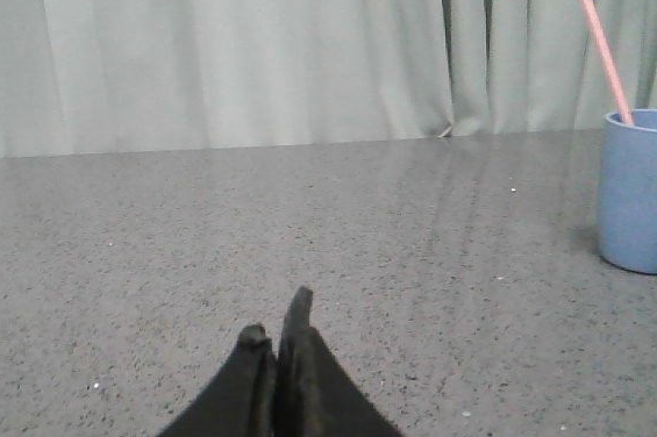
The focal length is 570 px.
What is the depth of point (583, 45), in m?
0.774
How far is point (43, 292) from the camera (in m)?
0.415
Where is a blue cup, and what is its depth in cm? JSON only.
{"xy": [627, 187], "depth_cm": 39.0}
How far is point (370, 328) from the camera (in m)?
0.356
